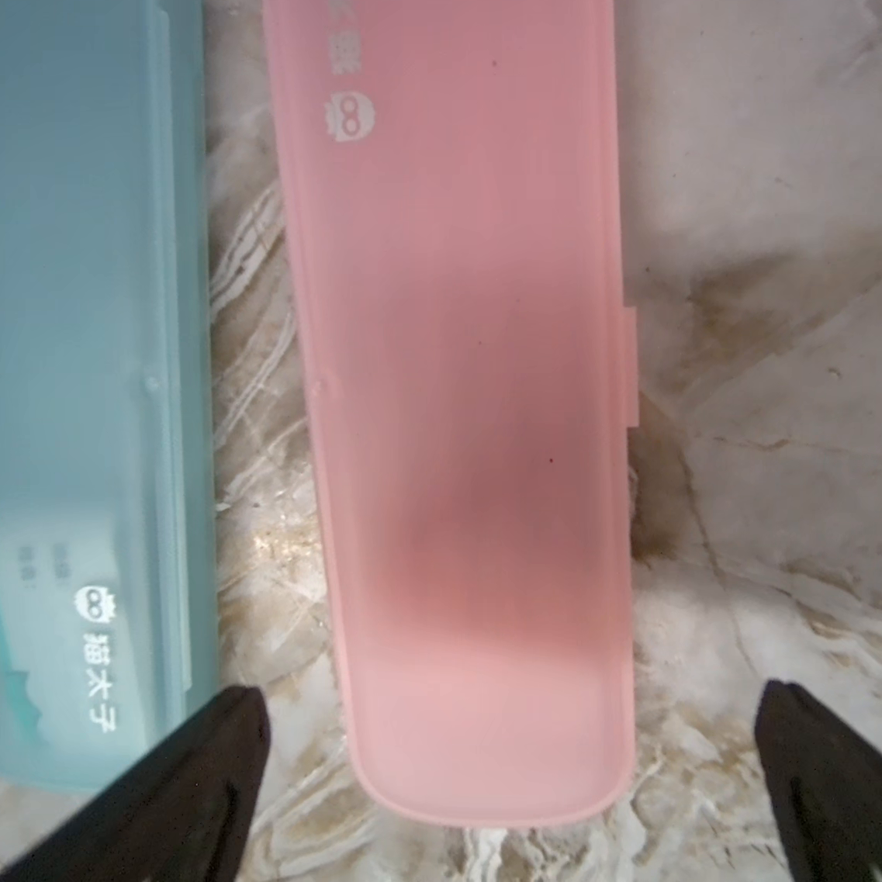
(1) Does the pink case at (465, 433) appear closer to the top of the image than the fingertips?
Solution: yes
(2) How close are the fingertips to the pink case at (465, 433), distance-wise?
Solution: 5 cm
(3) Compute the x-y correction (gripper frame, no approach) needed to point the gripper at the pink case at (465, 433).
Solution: left 1 cm / up 3 cm
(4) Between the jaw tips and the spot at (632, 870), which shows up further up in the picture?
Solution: the jaw tips
